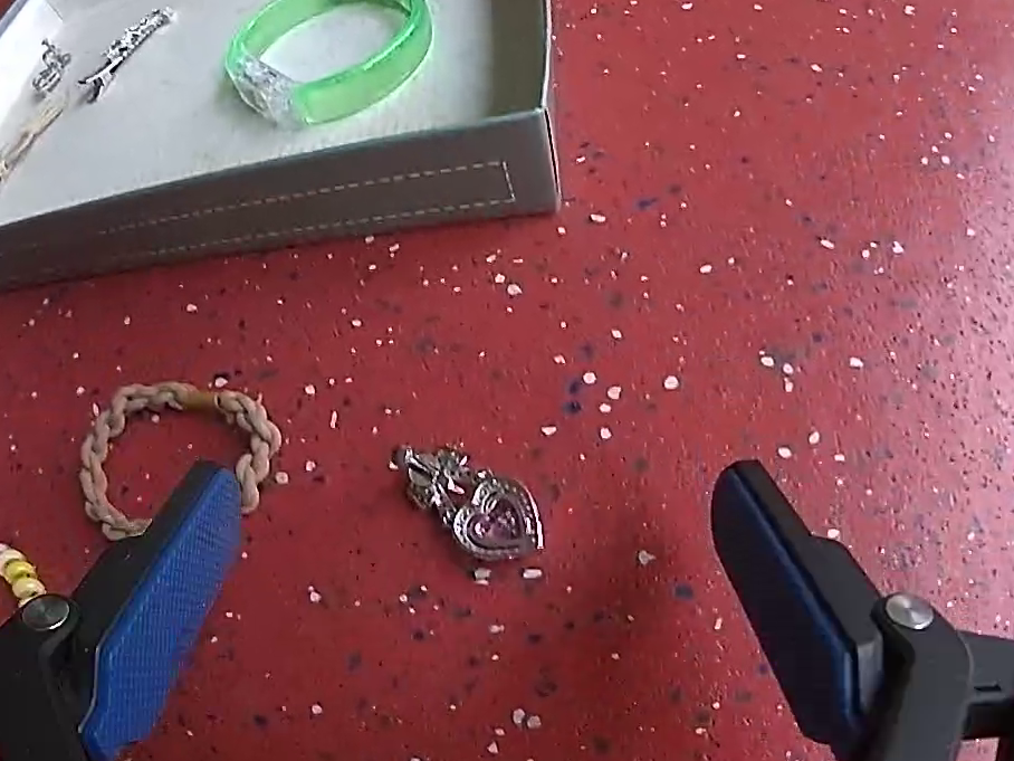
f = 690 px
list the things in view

heart pendant, braided band, green bracelet, open box, silver hair clip, yellow beads, gripper jaws

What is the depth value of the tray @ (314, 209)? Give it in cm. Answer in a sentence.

The depth is 17.8 centimetres.

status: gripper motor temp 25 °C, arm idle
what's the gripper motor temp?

The gripper motor is at 25 °C.

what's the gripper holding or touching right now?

nothing, jaws are open

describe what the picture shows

An open gripper is over a speckled red surface with a silver pendant and a tan braided band on it, next to an open box holding a green bracelet and other small items.

